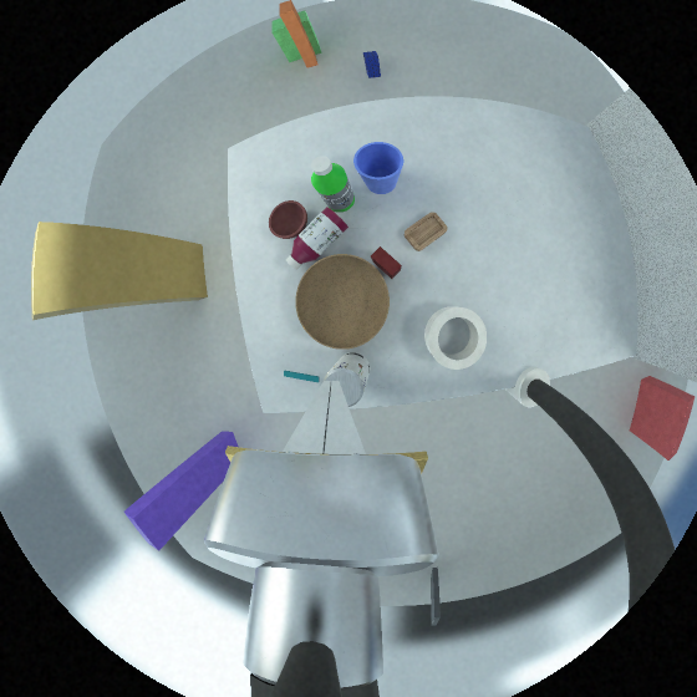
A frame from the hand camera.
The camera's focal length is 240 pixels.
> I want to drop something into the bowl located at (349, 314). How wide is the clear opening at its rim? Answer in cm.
16.5
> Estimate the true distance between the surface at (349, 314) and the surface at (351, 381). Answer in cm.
15.3
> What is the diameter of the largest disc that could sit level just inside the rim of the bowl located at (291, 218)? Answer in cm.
7.1
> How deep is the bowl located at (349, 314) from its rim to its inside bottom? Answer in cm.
4.3
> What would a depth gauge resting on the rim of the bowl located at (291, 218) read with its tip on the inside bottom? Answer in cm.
3.3
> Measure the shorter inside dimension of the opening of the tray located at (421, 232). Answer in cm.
3.2
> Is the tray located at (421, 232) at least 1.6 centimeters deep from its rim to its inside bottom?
No
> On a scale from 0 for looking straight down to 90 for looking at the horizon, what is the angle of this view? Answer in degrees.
15
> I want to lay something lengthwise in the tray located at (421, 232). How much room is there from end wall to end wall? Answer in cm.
6.2
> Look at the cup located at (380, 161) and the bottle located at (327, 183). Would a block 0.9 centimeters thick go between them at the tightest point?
Yes
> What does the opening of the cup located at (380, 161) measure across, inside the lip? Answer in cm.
7.6
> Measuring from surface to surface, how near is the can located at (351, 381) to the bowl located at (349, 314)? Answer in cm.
1.5
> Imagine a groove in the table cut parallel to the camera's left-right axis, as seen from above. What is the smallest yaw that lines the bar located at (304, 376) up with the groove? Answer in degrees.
6
